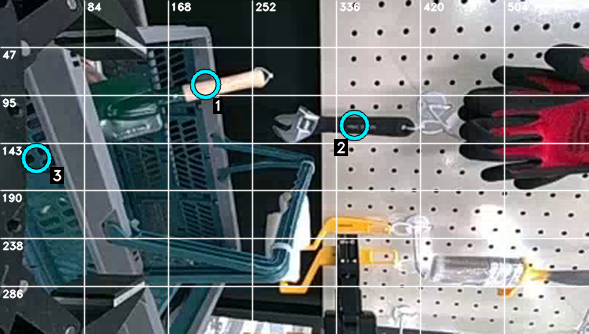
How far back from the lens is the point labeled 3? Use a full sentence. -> Seen from the camera, the point labeled 3 lies at a depth of 8.4 inches.
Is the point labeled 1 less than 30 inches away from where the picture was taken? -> Yes
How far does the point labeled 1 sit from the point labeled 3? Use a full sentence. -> In the real scene, the point labeled 3 and the point labeled 1 are separated by 6.8 inches, point to point.
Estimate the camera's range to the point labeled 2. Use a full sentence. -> The distance between the lens and the point labeled 2 is 13.4 inches.
